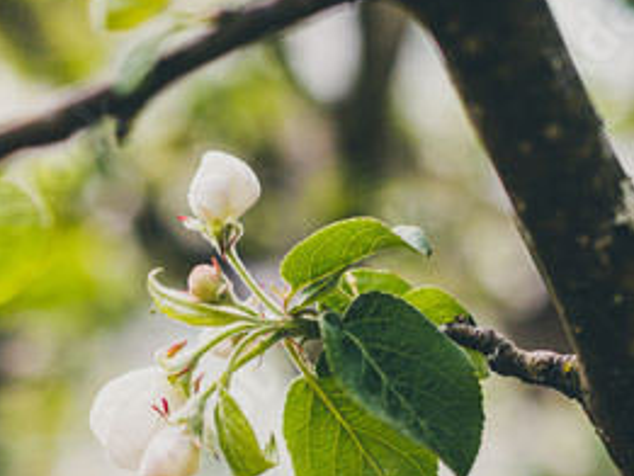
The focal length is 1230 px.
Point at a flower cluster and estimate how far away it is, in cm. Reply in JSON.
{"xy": [171, 387], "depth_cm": 25.1}
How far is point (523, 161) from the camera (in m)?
0.212
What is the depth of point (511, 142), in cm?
21.1
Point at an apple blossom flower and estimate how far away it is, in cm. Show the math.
Pixel: (132, 414)
Opposite edges: (108, 455), (161, 370)
Apparent size = sqrt((161 - 108)**2 + (455 - 370)**2) = 100 px
Actual size ~ 2.1 cm
Distance from the camera = focal length * actual size / apparent size = 1230 * 2.1 / 100 = 25.8 cm
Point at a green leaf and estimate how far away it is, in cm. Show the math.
Pixel: (409, 375)
Opposite edges: (348, 312), (477, 450)
Apparent size = sqrt((477 - 348)**2 + (450 - 312)**2) = 189 px
Actual size ~ 3.4 cm
Distance from the camera = focal length * actual size / apparent size = 1230 * 3.4 / 189 = 22.1 cm
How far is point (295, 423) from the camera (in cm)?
24.8
